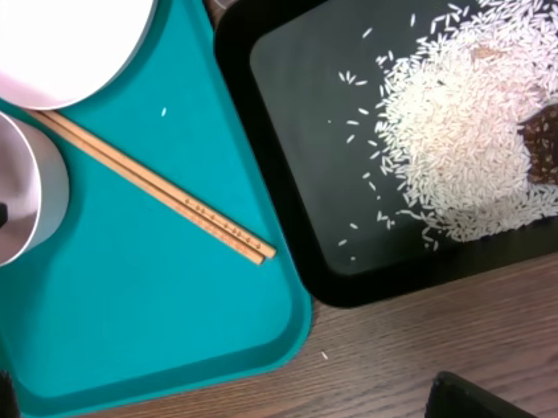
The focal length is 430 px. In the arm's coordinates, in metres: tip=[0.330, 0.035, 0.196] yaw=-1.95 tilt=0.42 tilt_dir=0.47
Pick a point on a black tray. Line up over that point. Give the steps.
Black tray: at (286, 48)
Where the gripper would land: (318, 244)
Offset right in the image ≈ -0.025 m
Offset up in the image ≈ 0.125 m
Image right, in the arm's axes = (cos(yaw), sin(yaw)) = (cos(-1.95), sin(-1.95)) = (-0.370, -0.929)
Image up, in the arm's axes = (-sin(yaw), cos(yaw)) = (0.929, -0.370)
Move = offset right × image right + offset up × image up = -0.025 × (-0.370, -0.929) + 0.125 × (0.929, -0.370) = (0.125, -0.023) m
Target = tip + move = (0.330, 0.035) + (0.125, -0.023) = (0.455, 0.012) m
Length of the move = √(0.125² + (-0.023)²) = 0.127 m
Lined up before moving (within 0.02 m)? 0.127 ≥ 0.02, so no
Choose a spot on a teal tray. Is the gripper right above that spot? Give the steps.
Teal tray: at (134, 315)
Where the gripper would land: (318, 244)
Offset right in the image ≈ -0.141 m
Offset up in the image ≈ -0.067 m
Image right, in the arm's axes = (cos(yaw), sin(yaw)) = (cos(-1.95), sin(-1.95)) = (-0.370, -0.929)
Image up, in the arm's axes = (-sin(yaw), cos(yaw)) = (0.929, -0.370)
Move = offset right × image right + offset up × image up = -0.141 × (-0.370, -0.929) + (-0.067) × (0.929, -0.370) = (-0.010, 0.156) m
Target = tip + move = (0.330, 0.035) + (-0.010, 0.156) = (0.320, 0.191) m
Length of the move = √((-0.010)² + 0.156²) = 0.156 m
Lined up (within 0.02 m)? 0.156 ≥ 0.02, so no
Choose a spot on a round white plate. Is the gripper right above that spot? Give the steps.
Round white plate: at (45, 48)
Where the gripper would land: (318, 244)
Offset right in the image ≈ -0.210 m
Offset up in the image ≈ 0.139 m
Image right, in the arm's axes = (cos(yaw), sin(yaw)) = (cos(-1.95), sin(-1.95)) = (-0.370, -0.929)
Image up, in the arm's axes = (-sin(yaw), cos(yaw)) = (0.929, -0.370)
Move = offset right × image right + offset up × image up = -0.210 × (-0.370, -0.929) + 0.139 × (0.929, -0.370) = (0.207, 0.144) m
Target = tip + move = (0.330, 0.035) + (0.207, 0.144) = (0.537, 0.179) m
Length of the move = √(0.207² + 0.144²) = 0.252 m
Lined up (within 0.02 m)? 0.252 ≥ 0.02, so no
